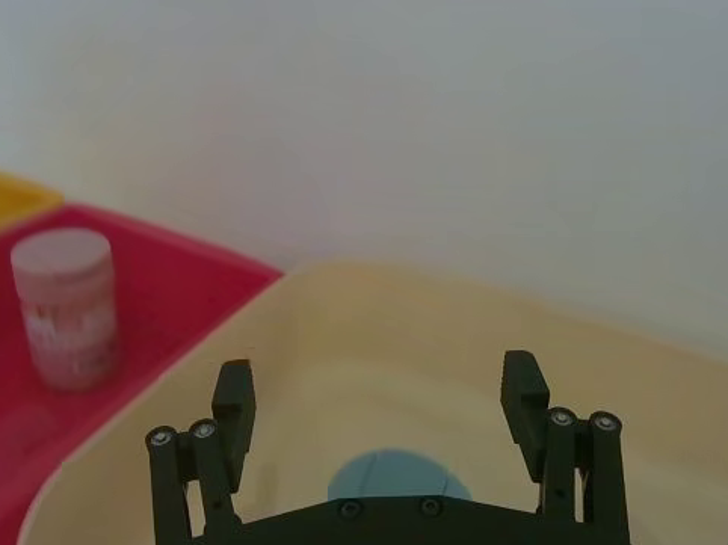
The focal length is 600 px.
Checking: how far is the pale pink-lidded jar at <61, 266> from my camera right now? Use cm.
30.6 cm
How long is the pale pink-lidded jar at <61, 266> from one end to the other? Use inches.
3.6 in
